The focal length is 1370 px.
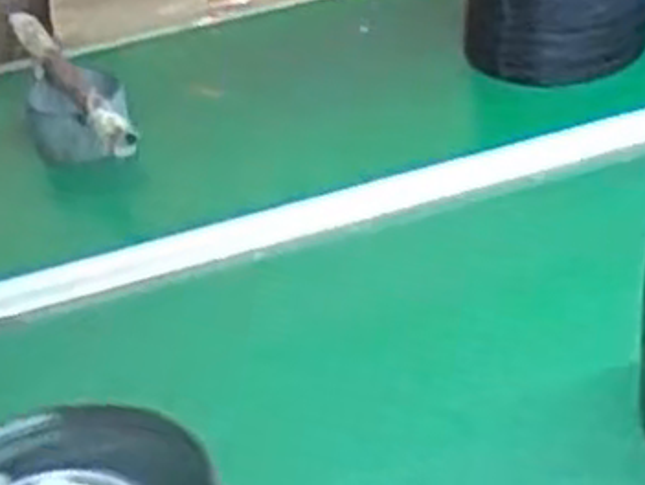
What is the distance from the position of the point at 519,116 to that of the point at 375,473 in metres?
0.528

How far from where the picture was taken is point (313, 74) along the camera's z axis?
121.0 cm

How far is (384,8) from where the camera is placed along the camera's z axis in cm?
119.6

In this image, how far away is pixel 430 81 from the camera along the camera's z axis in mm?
1209

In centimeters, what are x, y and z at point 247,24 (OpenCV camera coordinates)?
(-6.5, -19.0, 120.0)

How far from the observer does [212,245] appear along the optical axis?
0.965m

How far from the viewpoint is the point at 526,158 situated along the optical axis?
1.008 metres

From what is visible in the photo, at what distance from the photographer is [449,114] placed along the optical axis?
1208 millimetres

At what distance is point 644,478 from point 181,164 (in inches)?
23.43

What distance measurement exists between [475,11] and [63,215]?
15.17 inches

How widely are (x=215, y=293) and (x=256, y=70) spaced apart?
13.68 inches

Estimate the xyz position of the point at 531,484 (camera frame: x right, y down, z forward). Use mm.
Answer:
(113, 131, 736)

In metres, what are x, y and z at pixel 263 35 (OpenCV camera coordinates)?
(-0.051, -0.180, 1.202)

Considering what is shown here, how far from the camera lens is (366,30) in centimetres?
120.3

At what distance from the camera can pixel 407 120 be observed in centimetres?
121.5

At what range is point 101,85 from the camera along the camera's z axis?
110.5cm

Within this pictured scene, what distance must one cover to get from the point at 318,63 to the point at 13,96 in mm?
259

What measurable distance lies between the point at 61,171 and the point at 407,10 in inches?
12.86
